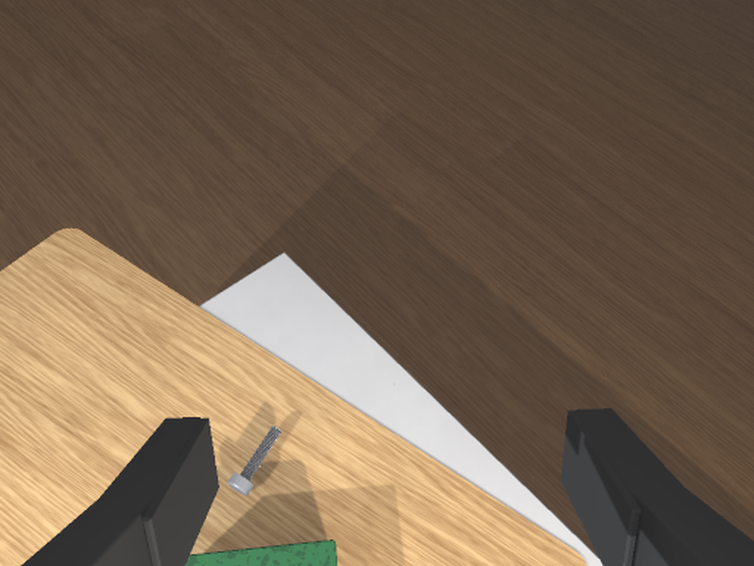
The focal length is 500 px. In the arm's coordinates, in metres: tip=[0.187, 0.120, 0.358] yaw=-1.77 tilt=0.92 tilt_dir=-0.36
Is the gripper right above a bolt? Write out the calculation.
Bolt: pixel (254, 463)
Where the gripper would land if lowered vertically: (311, 558)
Offset right in the image ≈ -0.048 m
Offset up in the image ≈ 0.069 m
Image right, in the arm's axes = (cos(yaw), sin(yaw)) = (cos(-1.77), sin(-1.77)) = (-0.198, -0.980)
Image up, in the arm's axes = (-sin(yaw), cos(yaw)) = (0.980, -0.198)
Move = offset right * image right + offset up * image up = -0.048 * (-0.198, -0.980) + 0.069 * (0.980, -0.198) = (0.077, 0.033) m
New position = tip + move = (0.187, 0.120) + (0.077, 0.033) = (0.264, 0.153) m
Length of the move = sqrt(0.077^2 + 0.033^2) = 0.084 m
Lined up (within 0.02 m)? 0.084 >= 0.02, so no
